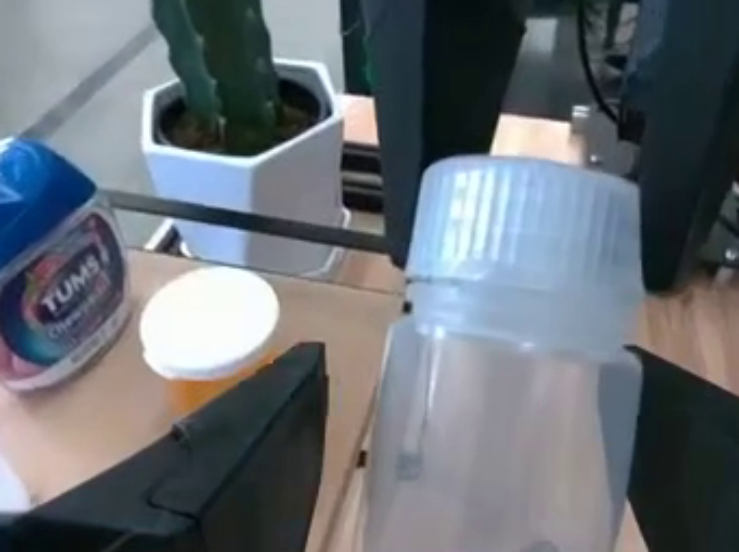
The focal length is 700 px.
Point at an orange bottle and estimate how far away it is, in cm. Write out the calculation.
Pixel: (206, 330)
Edges: (149, 366), (272, 288)
Apparent span = √((272 - 149)² + (366 - 288)²) = 146 px
Real span ≈ 4.7 cm
Distance from the camera = focal length · real span / apparent span = 700 · 4.7 / 146 = 22.5 cm
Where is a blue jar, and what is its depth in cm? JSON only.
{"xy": [22, 284], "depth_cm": 25.0}
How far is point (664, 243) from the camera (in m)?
0.10
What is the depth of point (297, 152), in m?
0.44
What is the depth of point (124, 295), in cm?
31.0
